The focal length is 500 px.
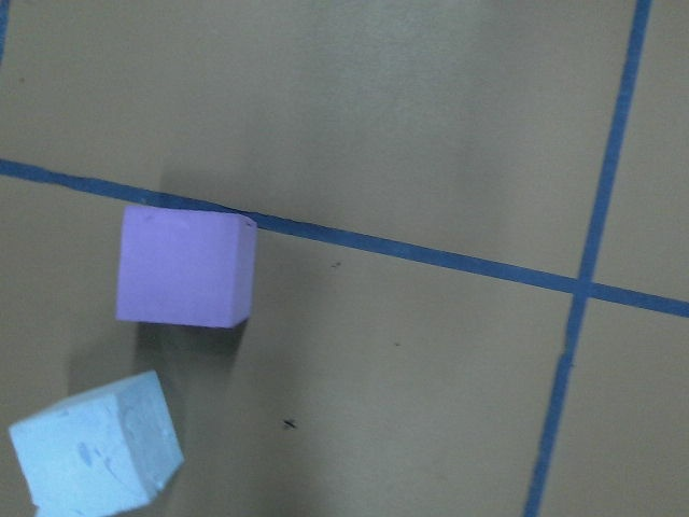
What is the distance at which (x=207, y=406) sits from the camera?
0.31 m

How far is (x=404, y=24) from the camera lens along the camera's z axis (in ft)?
1.04

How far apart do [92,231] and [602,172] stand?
0.33 m

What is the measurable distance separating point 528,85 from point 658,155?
9.7cm

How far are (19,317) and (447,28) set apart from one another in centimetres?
32.6

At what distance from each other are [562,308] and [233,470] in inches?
9.21

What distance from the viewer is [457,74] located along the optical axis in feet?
1.05

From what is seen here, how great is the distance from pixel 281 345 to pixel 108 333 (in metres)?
0.11

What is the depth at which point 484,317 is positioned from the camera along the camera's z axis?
31.9cm

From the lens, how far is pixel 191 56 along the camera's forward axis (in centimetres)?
31.5

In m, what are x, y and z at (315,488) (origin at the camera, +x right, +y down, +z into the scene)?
(-0.019, 0.147, 0.316)

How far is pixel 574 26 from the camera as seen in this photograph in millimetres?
321

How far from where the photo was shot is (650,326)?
1.057 feet

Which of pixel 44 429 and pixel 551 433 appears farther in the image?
pixel 551 433

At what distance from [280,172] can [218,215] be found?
0.239 ft

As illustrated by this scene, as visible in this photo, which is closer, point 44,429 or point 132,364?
point 44,429

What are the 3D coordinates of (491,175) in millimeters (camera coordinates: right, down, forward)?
(93, -53, 319)

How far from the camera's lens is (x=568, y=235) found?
1.052 ft

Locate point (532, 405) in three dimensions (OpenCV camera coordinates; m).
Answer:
(0.120, 0.095, 0.320)

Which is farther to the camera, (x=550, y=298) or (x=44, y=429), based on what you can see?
(x=550, y=298)

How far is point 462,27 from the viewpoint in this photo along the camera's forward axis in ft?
1.05
